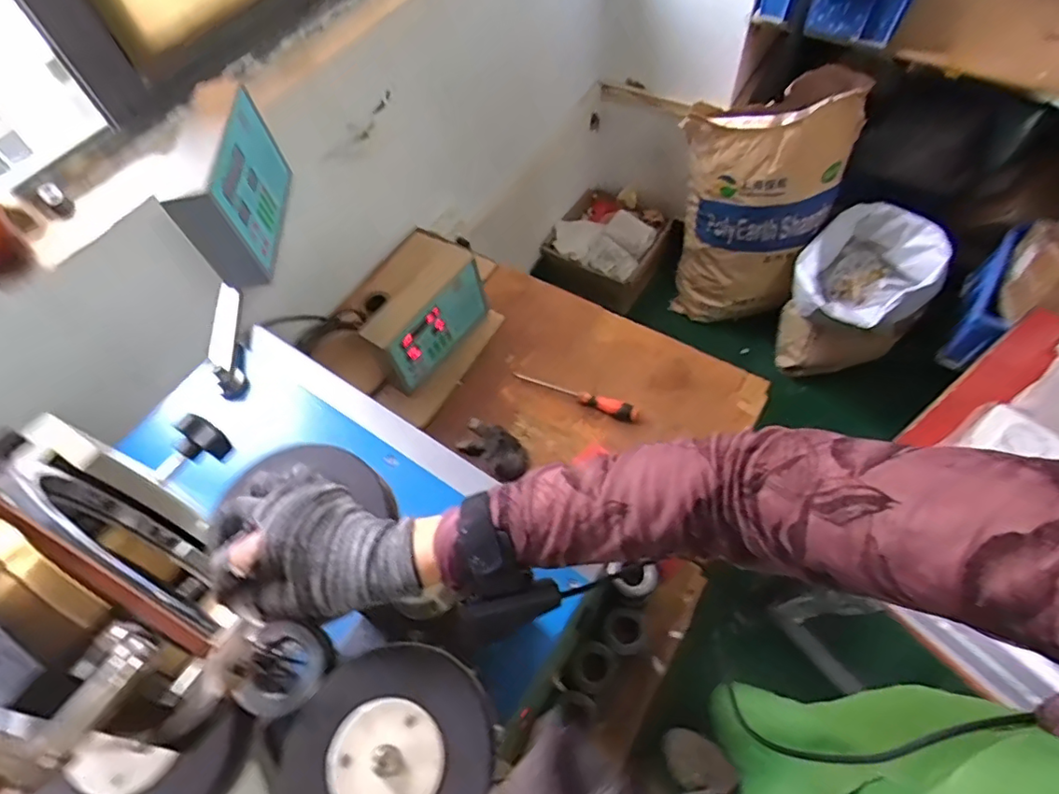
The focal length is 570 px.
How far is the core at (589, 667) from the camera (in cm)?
73.3
